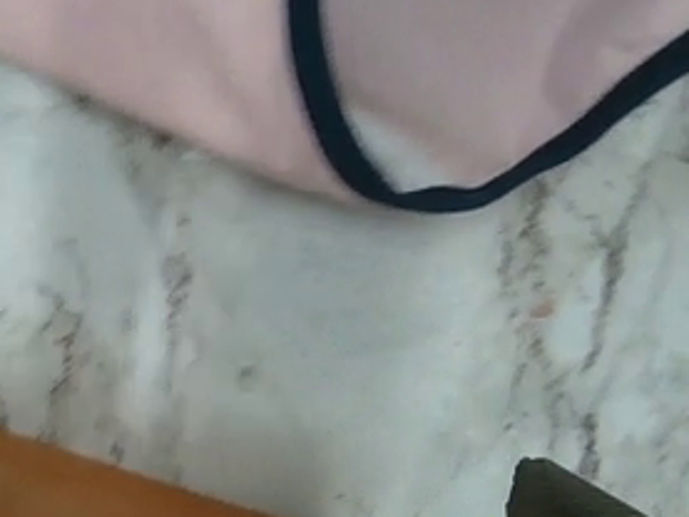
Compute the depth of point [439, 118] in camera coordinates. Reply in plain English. Measured from the camera, point [439, 118] is 21.4 cm away.
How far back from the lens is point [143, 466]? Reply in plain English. In this image, the depth of point [143, 466] is roughly 22.2 cm.
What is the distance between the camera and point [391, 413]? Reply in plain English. From where the picture was taken, point [391, 413] is about 22.5 cm away.
